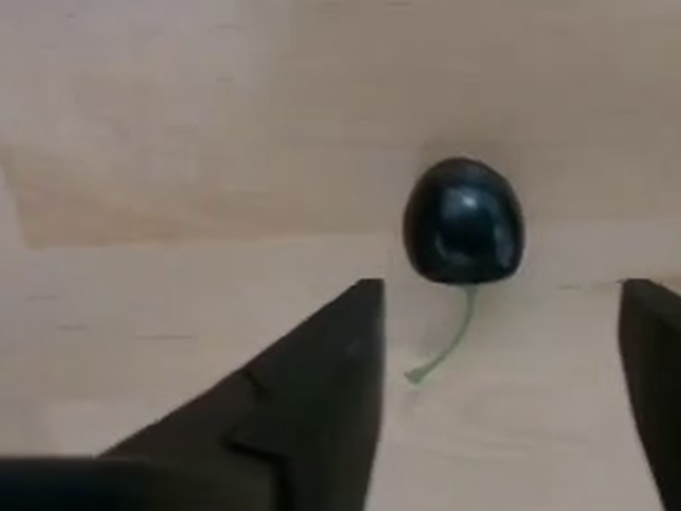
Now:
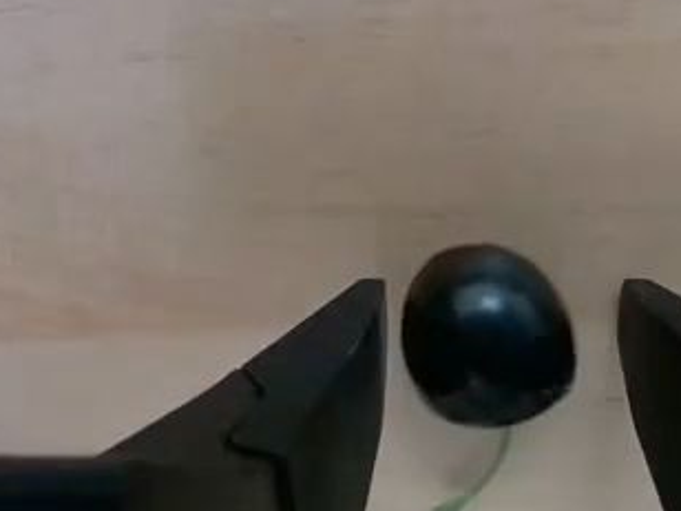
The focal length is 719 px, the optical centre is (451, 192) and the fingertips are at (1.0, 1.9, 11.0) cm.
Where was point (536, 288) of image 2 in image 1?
[502, 192]
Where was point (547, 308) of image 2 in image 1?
[509, 208]
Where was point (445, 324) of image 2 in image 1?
[434, 213]
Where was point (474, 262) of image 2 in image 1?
[458, 172]
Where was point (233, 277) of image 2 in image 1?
[280, 193]
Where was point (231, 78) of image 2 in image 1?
[285, 43]
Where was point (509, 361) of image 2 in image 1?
[480, 233]
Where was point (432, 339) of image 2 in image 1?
[423, 225]
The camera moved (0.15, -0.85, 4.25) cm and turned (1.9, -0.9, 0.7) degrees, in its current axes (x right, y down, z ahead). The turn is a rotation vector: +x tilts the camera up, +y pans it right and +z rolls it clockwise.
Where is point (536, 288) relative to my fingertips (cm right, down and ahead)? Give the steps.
Same point in image 1: (502, 192)
Lens distortion: small
With the camera's turn undone = (502, 192) rotated by (-1.9, 0.9, -0.7) degrees = (514, 215)
Parallax in y = 215 - 288 = -73 px
Pixels from centre = 215 - 192 = 23 px
Depth = (focal length * move down - pixels from centre * move ahead) / parallax = (719 * (-0.85) - 23 * 4.25) / (-73) = (-611.15 - 97.75) / (-73) = -708.9 / (-73) = 9.7 cm
Right of the camera = (x - centre x) * depth / focal length = (536 - 451) * 9.7 / 719 = 1.1 cm
Down from the camera = (y - centre y) * depth / focal length = (288 - 192) * 9.7 / 719 = 1.3 cm
Offset = (right, down, depth) - fingertips = (1.1, 1.3, 9.7) - (1.0, 1.9, 11.0) = (0.1, -0.6, -1.3) cm
Is that point where the fingertips would close? yes
